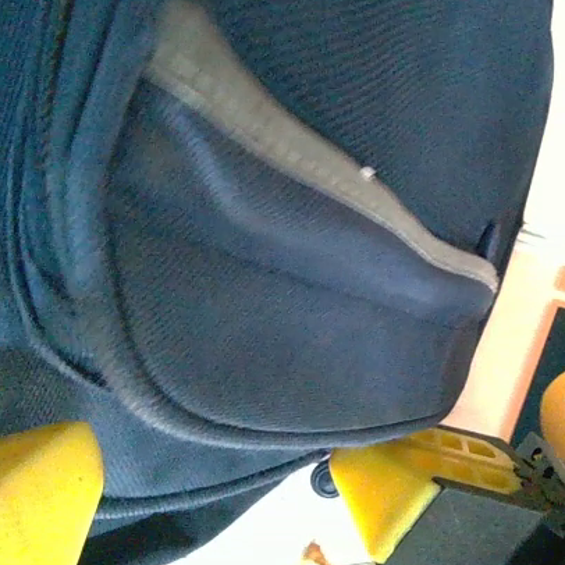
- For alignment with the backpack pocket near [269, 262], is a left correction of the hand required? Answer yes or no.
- Yes.
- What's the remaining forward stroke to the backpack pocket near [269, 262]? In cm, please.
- Still 4 cm.
